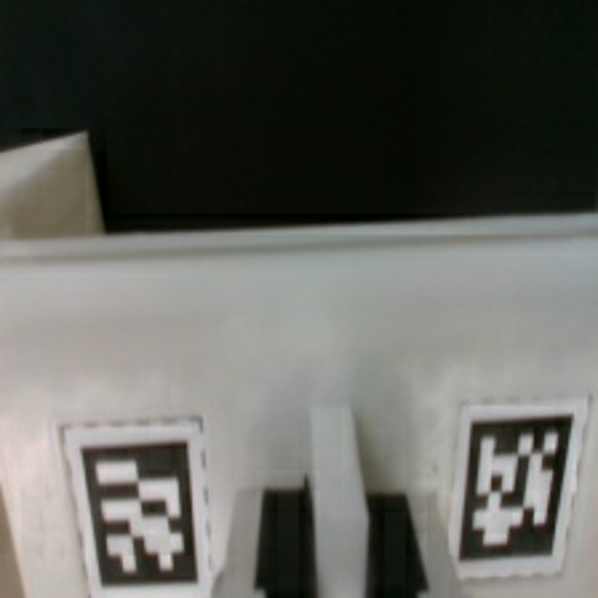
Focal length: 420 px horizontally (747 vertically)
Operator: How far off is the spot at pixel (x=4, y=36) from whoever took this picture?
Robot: 123 mm
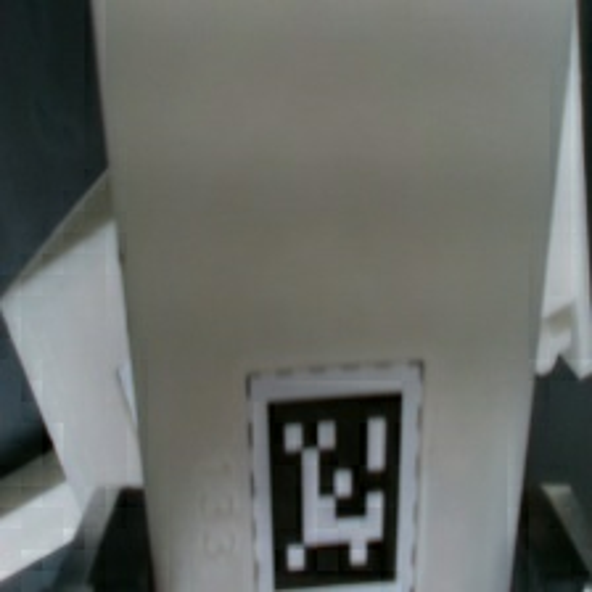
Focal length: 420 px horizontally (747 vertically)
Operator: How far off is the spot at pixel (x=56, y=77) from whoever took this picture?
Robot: 207 mm
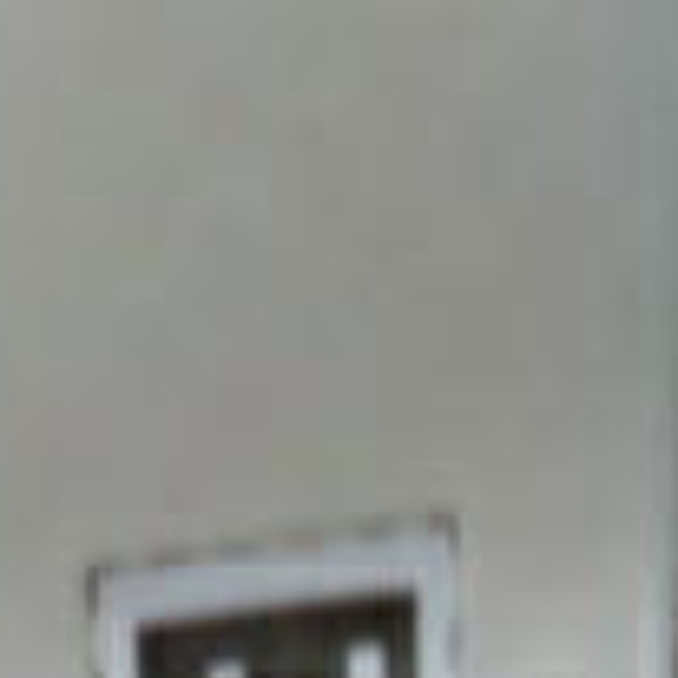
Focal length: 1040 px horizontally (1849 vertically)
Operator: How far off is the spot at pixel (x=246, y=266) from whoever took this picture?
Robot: 67 mm
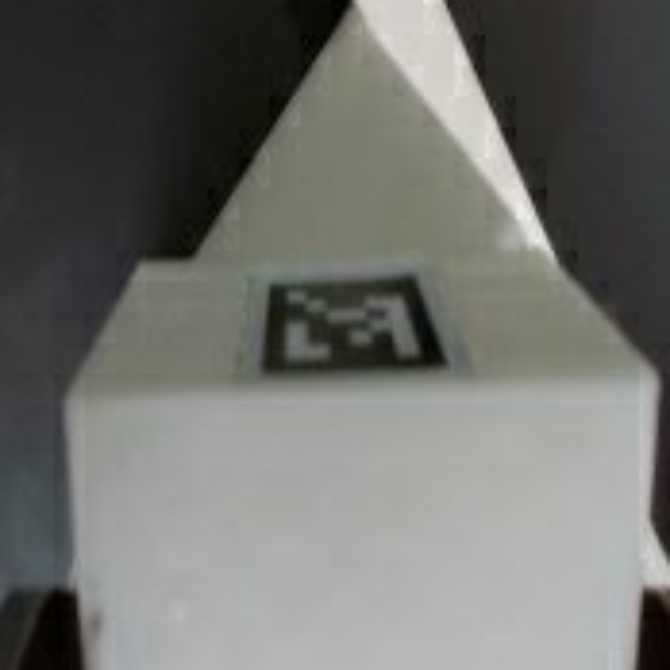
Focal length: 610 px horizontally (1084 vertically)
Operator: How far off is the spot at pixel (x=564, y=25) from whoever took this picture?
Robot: 225 mm
